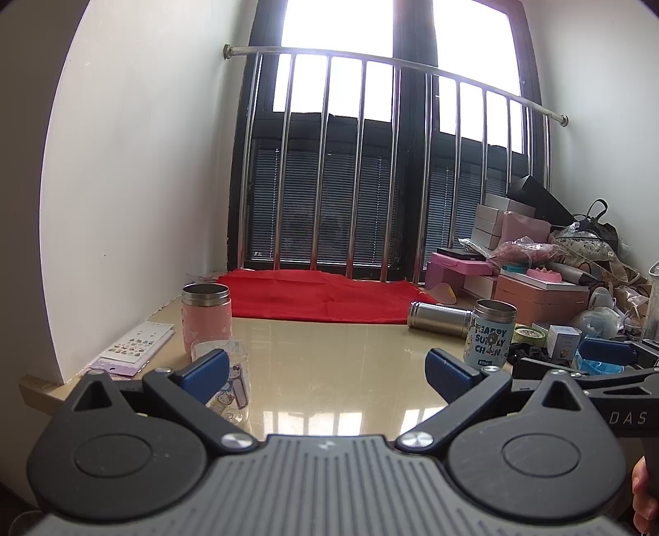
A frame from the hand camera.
[request] Estimate depth: the pink cup at <206, 320>.
Options: 430 millimetres | 1094 millimetres | 686 millimetres
[reply] 430 millimetres
[request] Estimate depth: the blue printed cup at <492, 338>.
Options: 624 millimetres | 437 millimetres
[reply] 437 millimetres
[request] Estimate depth: the red cloth at <321, 299>.
Options: 813 millimetres | 389 millimetres | 1699 millimetres | 186 millimetres
[reply] 813 millimetres
[request] Estimate depth: the steel cup at <440, 316>.
Options: 158 millimetres | 639 millimetres | 318 millimetres
[reply] 639 millimetres
[request] Estimate depth: the glossy beige tabletop at <330, 371>.
Options: 310 millimetres | 466 millimetres
[reply] 466 millimetres
[request] Estimate depth: the flat sticker sheet at <138, 344>.
Options: 2208 millimetres | 210 millimetres | 1008 millimetres | 460 millimetres
[reply] 460 millimetres
